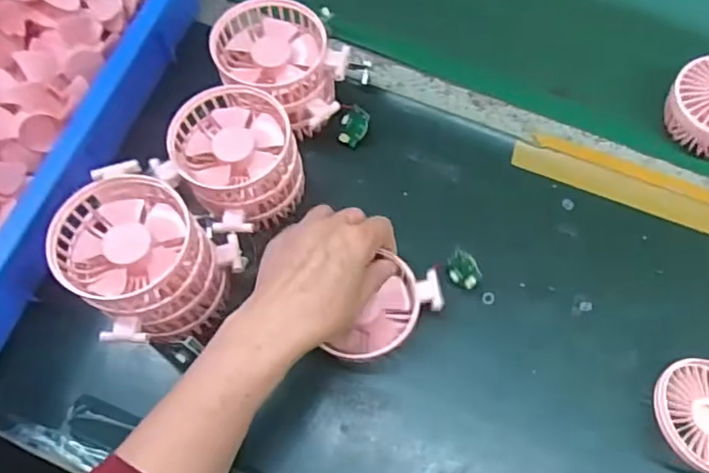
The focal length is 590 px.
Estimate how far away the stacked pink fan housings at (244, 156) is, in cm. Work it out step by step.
Edges: (245, 85), (245, 222)
Physical span ≈ 10.9 cm
Apparent span = 222 - 85 = 137 px
Depth = focal length · physical span / apparent span = 590 · 10.9 / 137 = 46.9 cm
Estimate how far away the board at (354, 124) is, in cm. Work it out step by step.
Edges: (352, 105), (352, 148)
Physical span ≈ 3.8 cm
Apparent span = 148 - 105 = 43 px
Depth = focal length · physical span / apparent span = 590 · 3.8 / 43 = 52.1 cm
